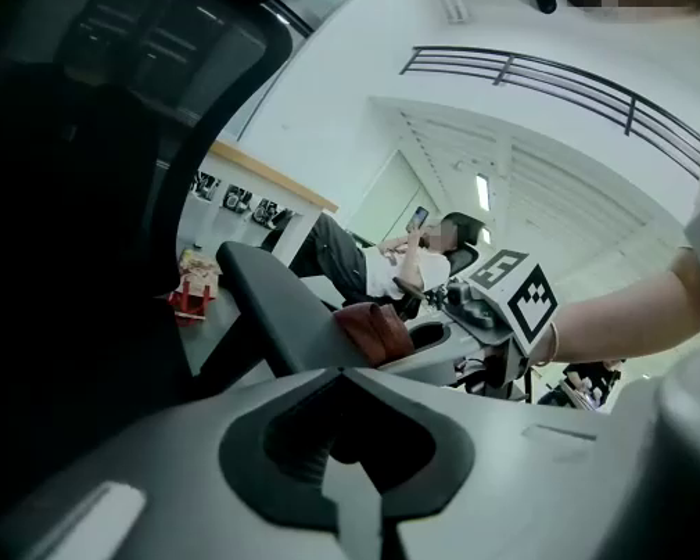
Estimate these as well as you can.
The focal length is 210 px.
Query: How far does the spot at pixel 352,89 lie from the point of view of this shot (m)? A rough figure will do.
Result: 2.25 meters
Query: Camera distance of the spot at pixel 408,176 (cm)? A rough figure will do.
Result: 407 centimeters
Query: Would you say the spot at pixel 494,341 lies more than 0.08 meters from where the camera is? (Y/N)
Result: Y
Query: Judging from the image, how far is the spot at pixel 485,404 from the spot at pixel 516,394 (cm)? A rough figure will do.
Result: 21 centimeters
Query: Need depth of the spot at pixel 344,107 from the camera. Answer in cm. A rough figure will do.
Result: 237 centimeters
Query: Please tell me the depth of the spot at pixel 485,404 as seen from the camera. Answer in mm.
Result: 66 millimeters
